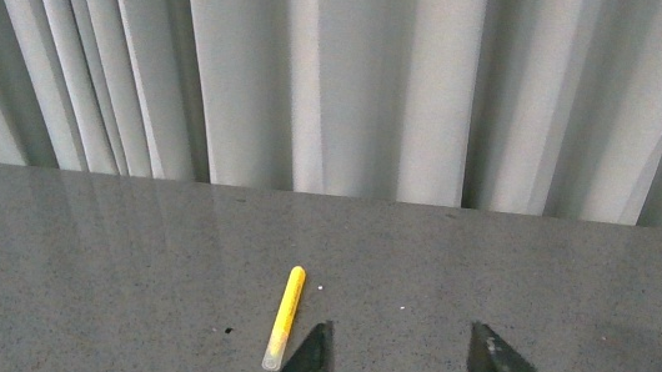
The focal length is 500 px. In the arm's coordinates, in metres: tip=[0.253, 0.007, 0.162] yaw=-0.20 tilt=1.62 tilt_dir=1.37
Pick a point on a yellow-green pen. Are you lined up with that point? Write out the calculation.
Yellow-green pen: at (271, 361)
Where the gripper would land if lowered straight down: below the image
Gap right in the image ≈ -0.066 m
Gap up in the image ≈ 0.242 m
Image right, in the arm's axes = (cos(yaw), sin(yaw)) = (cos(-0.20), sin(-0.20)) = (0.980, -0.199)
Image up, in the arm's axes = (-sin(yaw), cos(yaw)) = (0.199, 0.980)
Move = gap right · image right + gap up · image up = -0.066 · (0.980, -0.199) + 0.242 · (0.199, 0.980) = (-0.017, 0.250) m
New position = tip + move = (0.253, 0.007) + (-0.017, 0.250) = (0.236, 0.257) m
Length of the move = √((-0.017)² + 0.250²) = 0.251 m
Lined up (within 0.02 m)? 0.251 ≥ 0.02, so no
